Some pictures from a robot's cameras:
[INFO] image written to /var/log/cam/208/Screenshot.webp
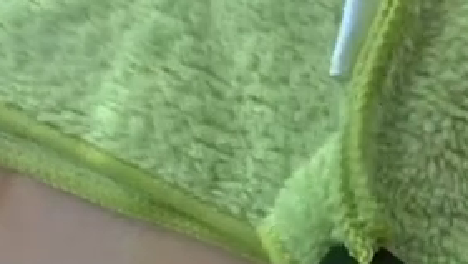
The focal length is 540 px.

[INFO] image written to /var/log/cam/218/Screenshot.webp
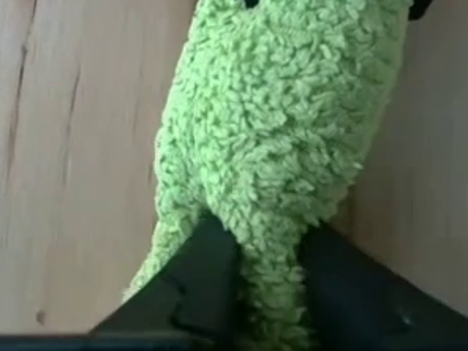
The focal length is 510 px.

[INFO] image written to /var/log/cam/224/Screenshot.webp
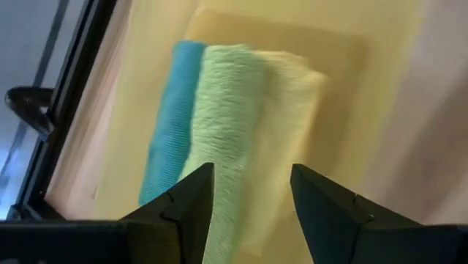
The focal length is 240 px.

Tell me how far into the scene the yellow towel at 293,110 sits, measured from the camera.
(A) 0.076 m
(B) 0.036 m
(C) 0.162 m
C
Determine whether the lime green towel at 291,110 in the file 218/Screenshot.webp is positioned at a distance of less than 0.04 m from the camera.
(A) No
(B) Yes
A
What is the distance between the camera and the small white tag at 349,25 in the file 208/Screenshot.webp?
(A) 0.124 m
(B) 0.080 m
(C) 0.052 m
A
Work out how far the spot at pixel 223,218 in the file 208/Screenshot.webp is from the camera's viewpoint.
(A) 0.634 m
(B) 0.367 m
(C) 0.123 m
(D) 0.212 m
C
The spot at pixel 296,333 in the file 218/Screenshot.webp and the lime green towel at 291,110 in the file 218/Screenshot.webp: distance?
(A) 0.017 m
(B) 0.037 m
B
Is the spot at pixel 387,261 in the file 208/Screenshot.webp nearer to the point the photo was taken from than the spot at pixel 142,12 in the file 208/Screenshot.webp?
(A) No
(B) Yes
B
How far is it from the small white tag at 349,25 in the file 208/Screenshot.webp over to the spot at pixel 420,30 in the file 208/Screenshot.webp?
0.016 m
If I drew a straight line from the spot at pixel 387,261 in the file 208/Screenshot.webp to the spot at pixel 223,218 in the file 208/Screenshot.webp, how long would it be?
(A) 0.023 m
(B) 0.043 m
B
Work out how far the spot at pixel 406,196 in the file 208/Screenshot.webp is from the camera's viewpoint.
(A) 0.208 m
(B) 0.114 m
B
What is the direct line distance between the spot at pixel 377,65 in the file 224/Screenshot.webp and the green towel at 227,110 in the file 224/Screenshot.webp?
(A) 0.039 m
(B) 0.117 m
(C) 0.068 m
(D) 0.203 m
B
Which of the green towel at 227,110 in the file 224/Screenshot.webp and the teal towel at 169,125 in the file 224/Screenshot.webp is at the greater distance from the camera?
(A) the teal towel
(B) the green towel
A
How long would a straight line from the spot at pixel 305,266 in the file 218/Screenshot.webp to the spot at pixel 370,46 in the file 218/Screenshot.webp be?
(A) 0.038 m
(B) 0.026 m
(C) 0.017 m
A
